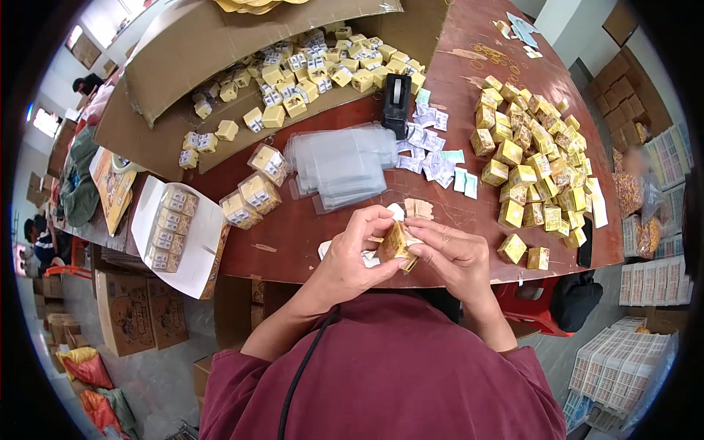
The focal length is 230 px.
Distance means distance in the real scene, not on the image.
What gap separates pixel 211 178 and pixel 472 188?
621 millimetres

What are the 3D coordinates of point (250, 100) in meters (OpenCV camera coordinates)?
(-0.290, -0.337, 0.498)

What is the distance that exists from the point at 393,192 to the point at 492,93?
409 millimetres

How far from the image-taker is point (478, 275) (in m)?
0.24

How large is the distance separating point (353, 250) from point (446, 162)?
318mm

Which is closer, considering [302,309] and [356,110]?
[302,309]

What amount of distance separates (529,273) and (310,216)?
1.690 feet

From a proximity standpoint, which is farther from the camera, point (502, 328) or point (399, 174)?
point (399, 174)

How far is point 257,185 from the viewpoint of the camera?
1.254 ft

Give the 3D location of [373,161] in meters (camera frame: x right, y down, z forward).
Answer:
(0.033, -0.120, 0.424)

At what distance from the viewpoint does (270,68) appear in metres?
0.41

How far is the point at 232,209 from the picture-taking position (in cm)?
37.2

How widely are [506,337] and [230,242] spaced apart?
57.0 cm

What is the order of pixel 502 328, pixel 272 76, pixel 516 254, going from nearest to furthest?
pixel 502 328
pixel 516 254
pixel 272 76

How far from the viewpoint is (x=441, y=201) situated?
0.45 metres

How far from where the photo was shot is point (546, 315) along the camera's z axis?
545 mm

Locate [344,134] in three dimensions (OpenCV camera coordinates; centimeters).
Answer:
(-2.3, -17.4, 41.5)

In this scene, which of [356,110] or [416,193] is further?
[356,110]

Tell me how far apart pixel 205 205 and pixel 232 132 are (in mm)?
188

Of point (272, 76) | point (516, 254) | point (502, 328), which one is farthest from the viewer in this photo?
point (272, 76)

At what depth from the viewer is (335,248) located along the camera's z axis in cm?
26.7

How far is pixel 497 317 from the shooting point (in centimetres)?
25.8

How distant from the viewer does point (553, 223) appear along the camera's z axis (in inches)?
14.22
